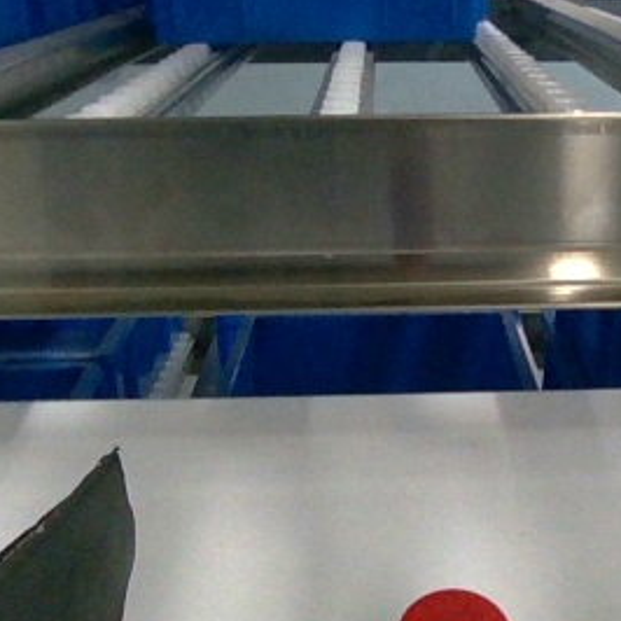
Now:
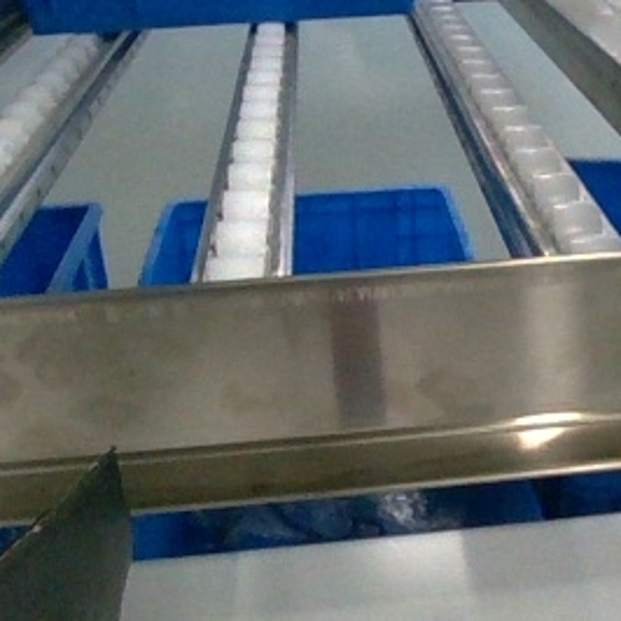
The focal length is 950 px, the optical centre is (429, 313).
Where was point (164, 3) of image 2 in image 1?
[265, 21]
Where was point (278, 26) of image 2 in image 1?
[360, 45]
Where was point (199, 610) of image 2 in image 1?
[278, 429]
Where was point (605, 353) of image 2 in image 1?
[612, 198]
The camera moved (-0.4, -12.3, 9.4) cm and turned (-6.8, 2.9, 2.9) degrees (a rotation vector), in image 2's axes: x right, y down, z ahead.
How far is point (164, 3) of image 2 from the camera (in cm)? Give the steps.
Same point in image 1: (265, 21)
Lens distortion: small
With the camera's turn undone = (265, 21) rotated by (6.8, -2.9, -2.9) degrees = (188, -101)
Parallax in y = -101 - 3 = -104 px
Pixels from centre = -101 - 313 = -414 px
Depth = (focal length * move down - pixels from centre * move ahead) / parallax = (950 * (-12.3) - (-414) * 9.4) / (-104) = (-11685 - (-3891.6)) / (-104) = -7793.4 / (-104) = 74.9 cm
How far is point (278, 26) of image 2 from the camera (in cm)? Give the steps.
Same point in image 1: (360, 45)
Lens distortion: small
With the camera's turn undone = (360, 45) rotated by (6.8, -2.9, -2.9) degrees = (290, -78)
Parallax in y = -78 - 26 = -104 px
Pixels from centre = -78 - 313 = -391 px
Depth = (focal length * move down - pixels from centre * move ahead) / parallax = (950 * (-12.3) - (-391) * 9.4) / (-104) = (-11685 - (-3675.4)) / (-104) = -8009.6 / (-104) = 77.0 cm
